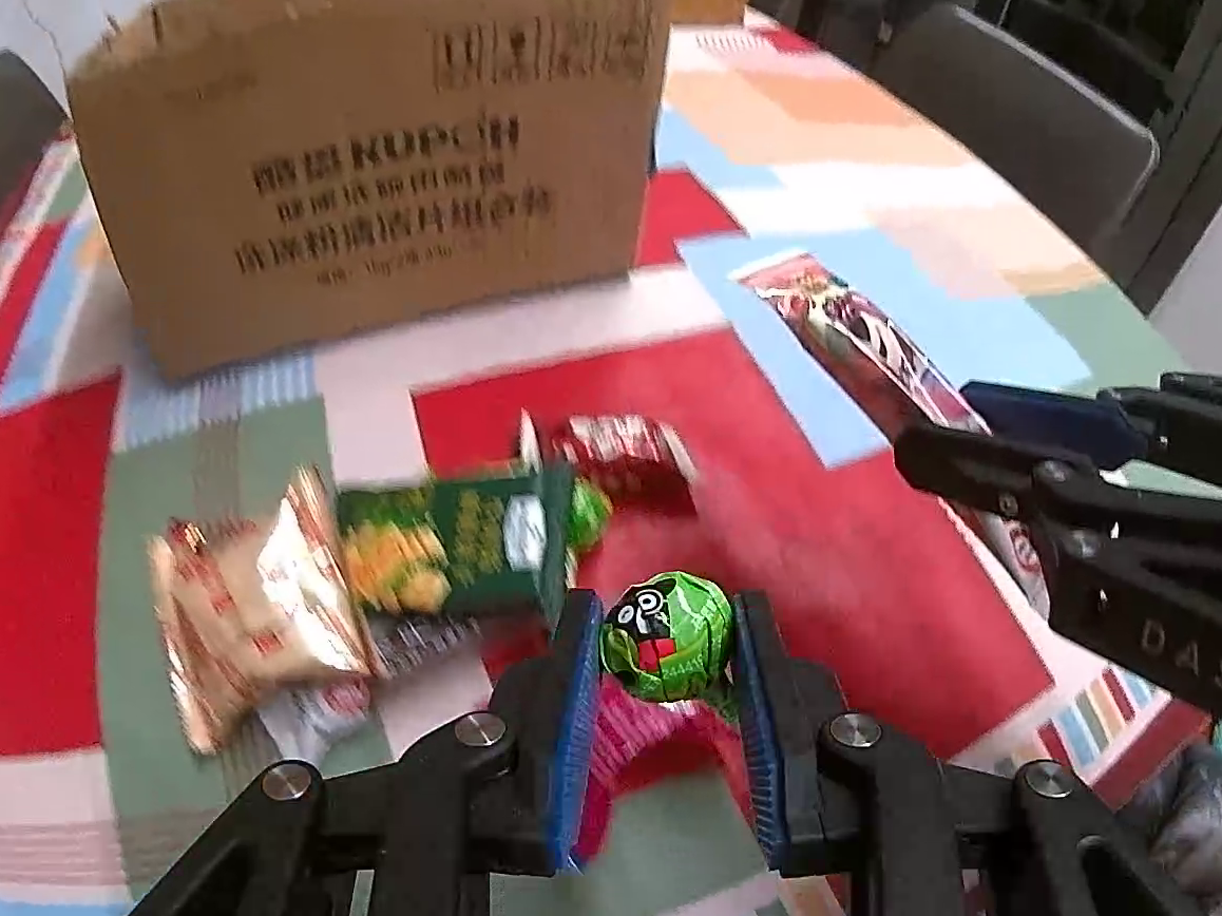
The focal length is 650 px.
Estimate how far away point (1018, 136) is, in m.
0.565
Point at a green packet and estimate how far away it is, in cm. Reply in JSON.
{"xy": [464, 545], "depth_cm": 18.6}
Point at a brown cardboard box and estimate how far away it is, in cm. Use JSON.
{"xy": [330, 149], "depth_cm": 19.1}
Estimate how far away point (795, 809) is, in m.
0.066
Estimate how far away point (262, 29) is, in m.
0.144
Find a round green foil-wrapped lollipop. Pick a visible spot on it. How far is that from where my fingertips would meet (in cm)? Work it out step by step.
Where the fingertips would meet: pixel (664, 614), depth ≈ 13.1 cm
Round green foil-wrapped lollipop: pixel (670, 625), depth ≈ 10.9 cm
Ahead = object depth - fingertip depth = 10.9 - 13.1 = -2.2 cm
Right of the fingertips ≈ 0.1 cm
Down from the fingertips ≈ -0.4 cm
Straight-line distance = √(ahead² + right² + down²) = √((-2.2)² + 0.1² + (-0.4)²) = 2.2 cm
